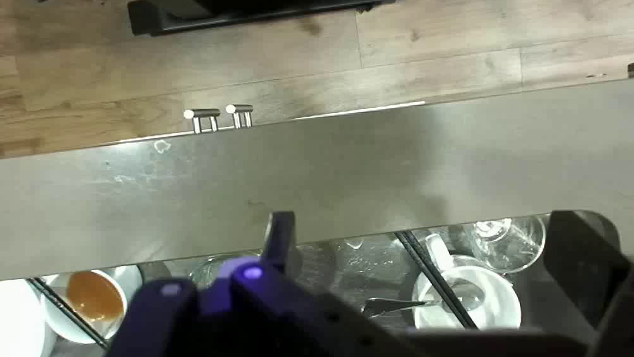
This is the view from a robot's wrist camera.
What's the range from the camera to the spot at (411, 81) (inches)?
49.6
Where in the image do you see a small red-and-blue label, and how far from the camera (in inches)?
not in frame
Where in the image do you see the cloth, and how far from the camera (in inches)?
not in this picture
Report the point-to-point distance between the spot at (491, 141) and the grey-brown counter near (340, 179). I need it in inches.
4.6
